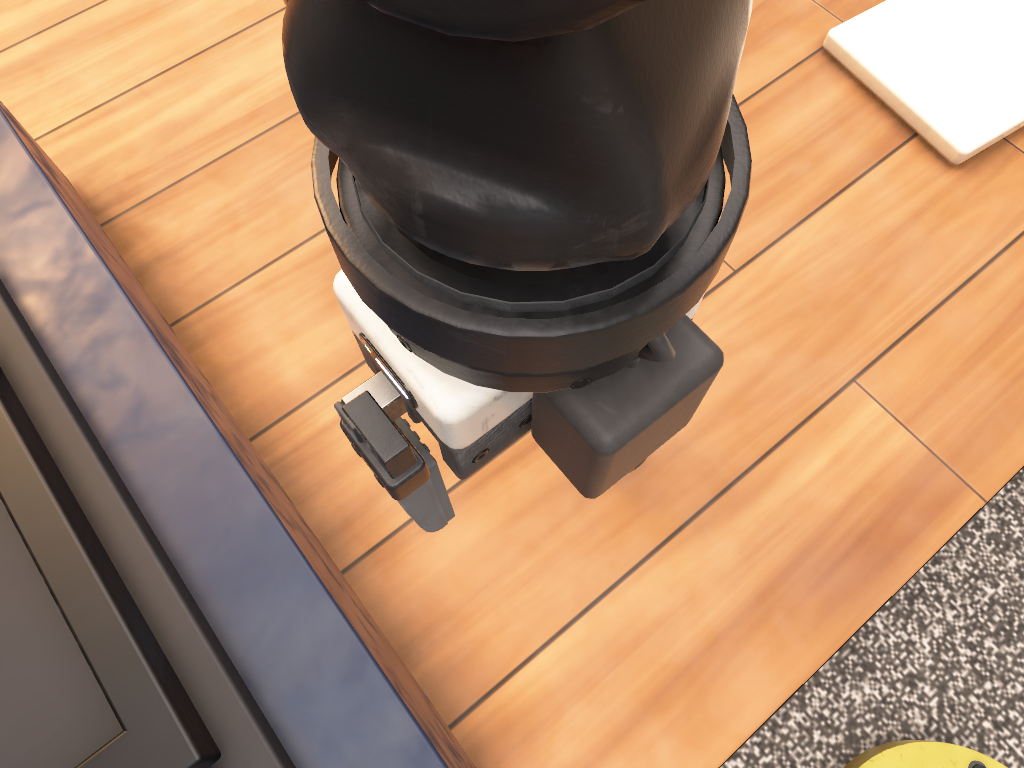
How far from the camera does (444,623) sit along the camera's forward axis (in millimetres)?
396

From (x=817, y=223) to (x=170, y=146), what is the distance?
1.510ft

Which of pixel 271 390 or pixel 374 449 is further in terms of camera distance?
pixel 271 390

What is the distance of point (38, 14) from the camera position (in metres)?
0.585

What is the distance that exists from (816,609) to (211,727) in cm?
30.4

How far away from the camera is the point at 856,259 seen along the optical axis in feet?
1.594

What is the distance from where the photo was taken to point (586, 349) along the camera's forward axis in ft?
0.353

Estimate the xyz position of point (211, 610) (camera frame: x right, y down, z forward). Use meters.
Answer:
(-0.124, 0.094, 0.303)

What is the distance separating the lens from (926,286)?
0.477 m

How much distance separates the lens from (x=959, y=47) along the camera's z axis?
537 millimetres

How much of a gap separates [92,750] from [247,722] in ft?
0.186

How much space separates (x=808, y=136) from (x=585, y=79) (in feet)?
1.711

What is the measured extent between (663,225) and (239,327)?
1.395ft

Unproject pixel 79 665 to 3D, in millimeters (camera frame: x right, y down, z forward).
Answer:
(-166, 108, 281)

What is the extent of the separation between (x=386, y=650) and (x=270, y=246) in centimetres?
28.2

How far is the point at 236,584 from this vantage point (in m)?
0.308

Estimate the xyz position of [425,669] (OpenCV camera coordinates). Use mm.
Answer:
(-46, 151, 387)

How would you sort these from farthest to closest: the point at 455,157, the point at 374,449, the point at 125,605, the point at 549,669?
the point at 549,669, the point at 125,605, the point at 374,449, the point at 455,157

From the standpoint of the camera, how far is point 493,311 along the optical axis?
109 mm

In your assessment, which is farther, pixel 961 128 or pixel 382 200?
pixel 961 128

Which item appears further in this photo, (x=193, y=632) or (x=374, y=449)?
(x=193, y=632)

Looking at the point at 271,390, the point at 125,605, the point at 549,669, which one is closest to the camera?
the point at 125,605

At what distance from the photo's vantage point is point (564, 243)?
3.64 inches
